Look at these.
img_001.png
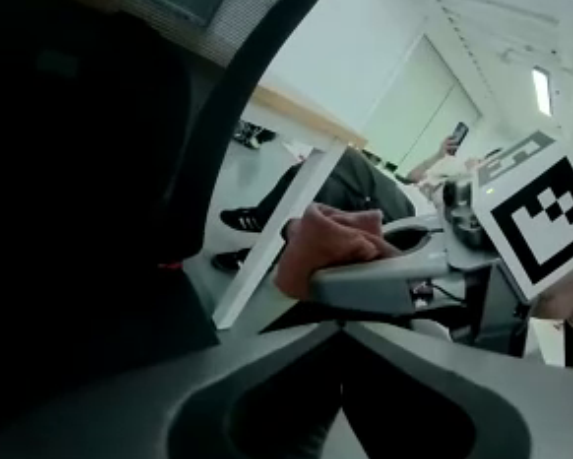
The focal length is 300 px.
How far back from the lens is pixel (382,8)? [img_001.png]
2612 mm
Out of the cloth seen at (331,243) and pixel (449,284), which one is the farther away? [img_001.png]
the cloth seen at (331,243)
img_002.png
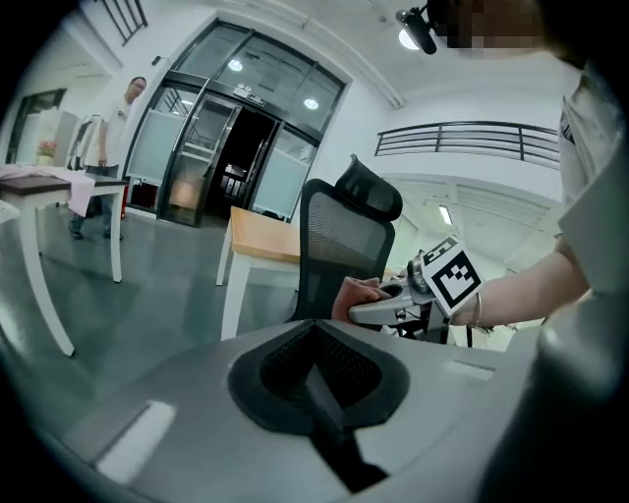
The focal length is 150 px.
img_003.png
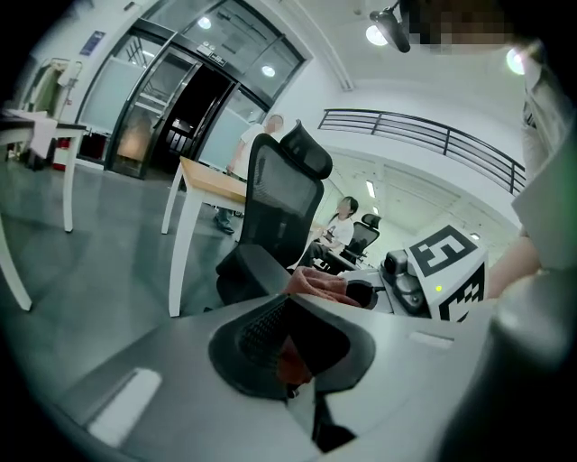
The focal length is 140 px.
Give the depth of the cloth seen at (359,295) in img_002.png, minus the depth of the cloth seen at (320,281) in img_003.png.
78 mm
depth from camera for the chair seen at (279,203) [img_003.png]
563 mm
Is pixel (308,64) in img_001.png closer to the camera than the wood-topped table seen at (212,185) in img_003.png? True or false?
false
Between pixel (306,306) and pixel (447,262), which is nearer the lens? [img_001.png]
pixel (447,262)
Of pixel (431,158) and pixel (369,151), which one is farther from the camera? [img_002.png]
pixel (369,151)
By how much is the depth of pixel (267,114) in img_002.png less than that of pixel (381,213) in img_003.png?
3224 mm
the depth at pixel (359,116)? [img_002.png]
2663 mm
